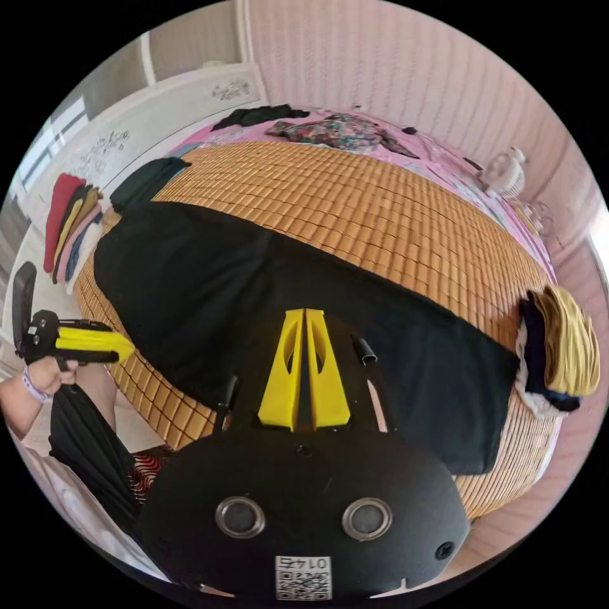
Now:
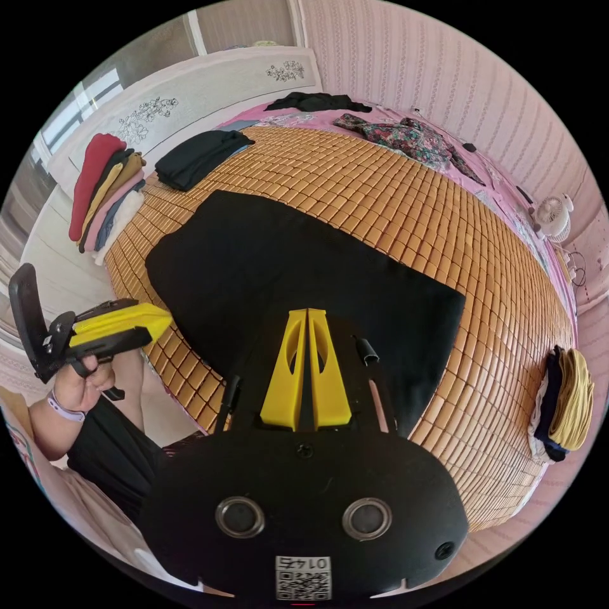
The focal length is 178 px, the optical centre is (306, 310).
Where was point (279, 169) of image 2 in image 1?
[204, 183]
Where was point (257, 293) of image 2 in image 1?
[168, 285]
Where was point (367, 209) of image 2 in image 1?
[272, 199]
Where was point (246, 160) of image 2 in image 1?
[181, 181]
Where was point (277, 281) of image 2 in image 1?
[182, 272]
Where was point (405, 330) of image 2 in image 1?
[294, 294]
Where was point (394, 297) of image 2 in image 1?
[283, 266]
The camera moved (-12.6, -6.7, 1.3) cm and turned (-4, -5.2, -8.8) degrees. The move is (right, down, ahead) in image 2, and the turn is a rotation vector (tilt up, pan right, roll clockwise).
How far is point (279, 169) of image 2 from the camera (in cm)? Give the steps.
In image 1: (204, 183)
Lens distortion: too large to triangulate
Estimated depth ≈ 36.6 cm
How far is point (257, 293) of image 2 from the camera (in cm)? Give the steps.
In image 1: (168, 285)
Lens distortion: too large to triangulate
Estimated depth ≈ 24.1 cm
